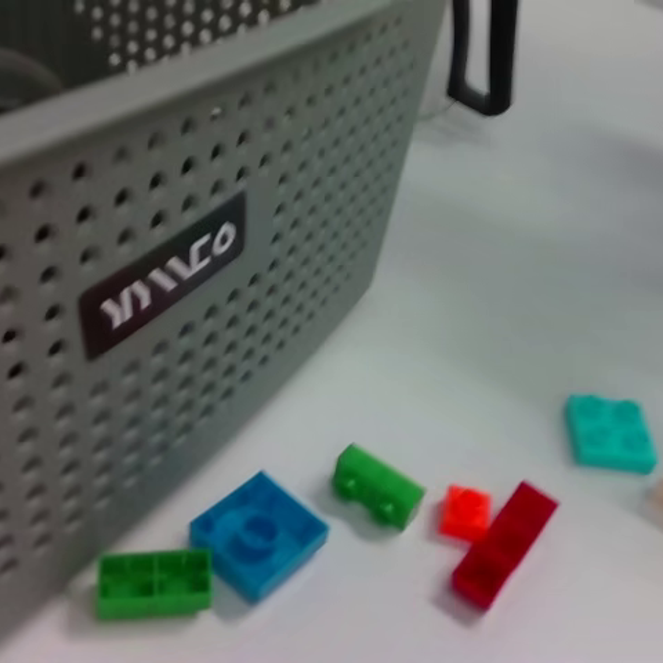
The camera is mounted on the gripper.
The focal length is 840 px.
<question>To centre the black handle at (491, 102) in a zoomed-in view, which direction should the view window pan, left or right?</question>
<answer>right</answer>
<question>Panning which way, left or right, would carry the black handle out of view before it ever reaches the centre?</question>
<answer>left</answer>
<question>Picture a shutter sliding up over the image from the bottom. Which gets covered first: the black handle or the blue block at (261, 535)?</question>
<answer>the blue block</answer>
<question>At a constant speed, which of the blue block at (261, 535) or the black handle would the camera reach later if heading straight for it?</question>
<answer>the black handle</answer>
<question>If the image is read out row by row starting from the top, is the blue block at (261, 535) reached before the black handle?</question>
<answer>no</answer>
